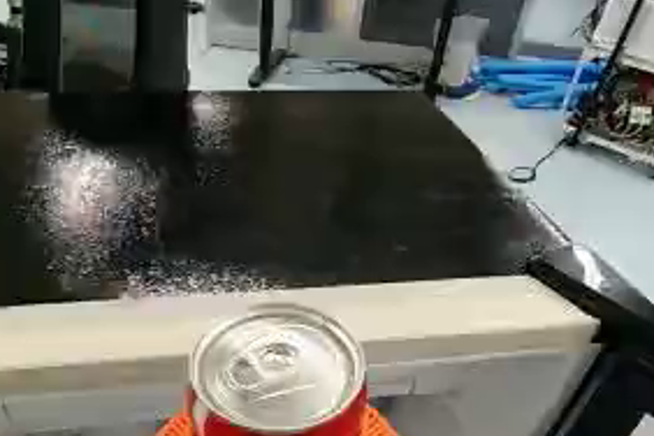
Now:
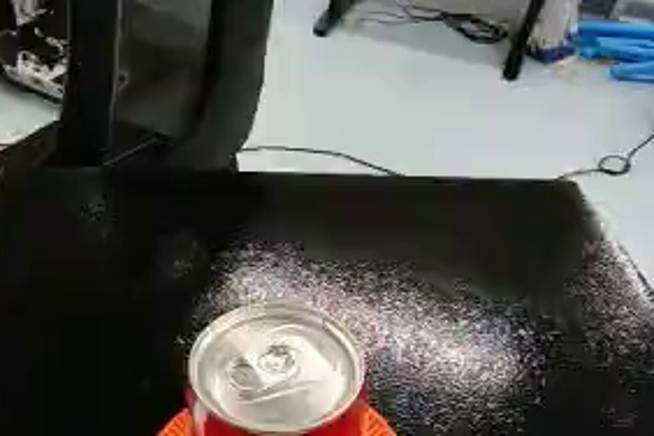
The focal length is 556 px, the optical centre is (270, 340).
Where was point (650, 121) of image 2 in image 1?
[550, 139]
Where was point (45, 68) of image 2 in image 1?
hidden
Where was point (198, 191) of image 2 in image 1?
[128, 101]
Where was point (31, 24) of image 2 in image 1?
out of view
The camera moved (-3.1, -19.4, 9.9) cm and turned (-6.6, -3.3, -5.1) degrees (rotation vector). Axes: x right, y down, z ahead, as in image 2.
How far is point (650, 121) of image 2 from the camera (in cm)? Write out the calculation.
In image 1: (550, 139)
Lens distortion: small
Corrected for the turn = (550, 139) rotated by (6.6, 3.3, 5.1) degrees = (628, 85)
Disparity in y = 85 - 121 = -36 px
Pixels from centre = 85 - 340 = -255 px
Depth = (focal length × move down - pixels from centre × move ahead) / disparity = (556 × (-19.4) - (-255) × 9.9) / (-36) = (-10786.4 - (-2524.5)) / (-36) = -8261.9 / (-36) = 229.5 cm
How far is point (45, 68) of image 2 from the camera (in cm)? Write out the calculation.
In image 1: hidden, so can't triangulate
Depth by eye ≈ 188.2 cm
